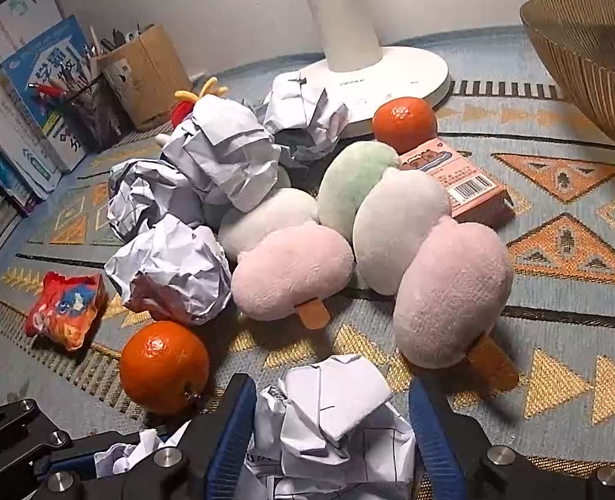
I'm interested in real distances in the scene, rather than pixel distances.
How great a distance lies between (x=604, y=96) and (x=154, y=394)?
24.2cm

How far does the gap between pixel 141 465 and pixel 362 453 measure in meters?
0.065

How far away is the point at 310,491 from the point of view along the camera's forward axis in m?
0.100

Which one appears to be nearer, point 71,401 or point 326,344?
point 326,344

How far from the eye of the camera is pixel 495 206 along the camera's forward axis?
16.3 centimetres

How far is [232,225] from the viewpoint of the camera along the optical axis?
183mm

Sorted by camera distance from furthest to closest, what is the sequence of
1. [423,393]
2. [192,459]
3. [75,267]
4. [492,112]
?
[75,267], [492,112], [423,393], [192,459]

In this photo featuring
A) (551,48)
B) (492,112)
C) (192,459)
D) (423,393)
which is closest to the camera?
(192,459)

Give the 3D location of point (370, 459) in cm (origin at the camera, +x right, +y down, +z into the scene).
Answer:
(1.9, 6.3, 10.1)

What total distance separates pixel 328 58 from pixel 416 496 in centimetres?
34.0

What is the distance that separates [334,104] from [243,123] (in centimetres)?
8.1

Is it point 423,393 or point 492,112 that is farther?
point 492,112

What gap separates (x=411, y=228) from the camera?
0.138m

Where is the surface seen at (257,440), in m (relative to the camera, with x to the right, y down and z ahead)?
(-0.016, 0.057, 0.104)

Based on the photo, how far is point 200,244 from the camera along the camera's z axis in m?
0.165

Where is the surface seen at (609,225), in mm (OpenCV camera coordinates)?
(151, -17, 146)

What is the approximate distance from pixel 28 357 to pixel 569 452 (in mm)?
346

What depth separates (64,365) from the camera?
212 millimetres

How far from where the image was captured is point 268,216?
18.1cm

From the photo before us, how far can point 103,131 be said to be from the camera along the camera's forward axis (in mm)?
470

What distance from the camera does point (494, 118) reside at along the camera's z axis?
23.3 cm

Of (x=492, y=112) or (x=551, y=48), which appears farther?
(x=492, y=112)

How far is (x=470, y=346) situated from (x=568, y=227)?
3.80 inches
